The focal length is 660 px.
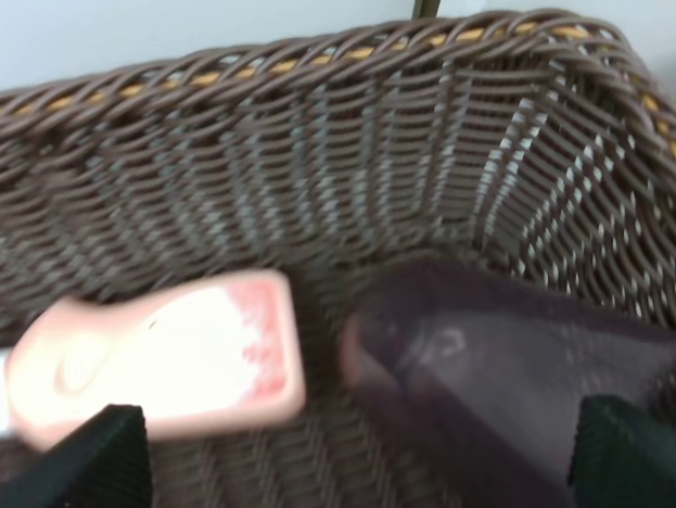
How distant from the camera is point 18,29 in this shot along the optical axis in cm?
31.1

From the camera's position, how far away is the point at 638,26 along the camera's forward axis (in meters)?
0.386

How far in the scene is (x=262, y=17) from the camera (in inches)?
13.25

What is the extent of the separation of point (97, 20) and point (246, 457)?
0.732 ft

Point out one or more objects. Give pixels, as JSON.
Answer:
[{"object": "pink white-capped bottle", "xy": [166, 364]}]

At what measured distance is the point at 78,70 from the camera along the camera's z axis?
13.21 inches

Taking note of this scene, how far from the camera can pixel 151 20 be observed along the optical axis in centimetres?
32.6

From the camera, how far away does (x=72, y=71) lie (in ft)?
1.099

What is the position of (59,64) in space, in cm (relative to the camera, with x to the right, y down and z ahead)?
(-13.8, -9.4, 33.0)

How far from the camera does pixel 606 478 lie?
10.5 centimetres

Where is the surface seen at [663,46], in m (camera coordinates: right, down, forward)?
(0.198, -0.127, 0.406)

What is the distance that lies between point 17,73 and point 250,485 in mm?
231

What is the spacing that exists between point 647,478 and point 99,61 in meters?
0.319

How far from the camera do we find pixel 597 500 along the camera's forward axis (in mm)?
109
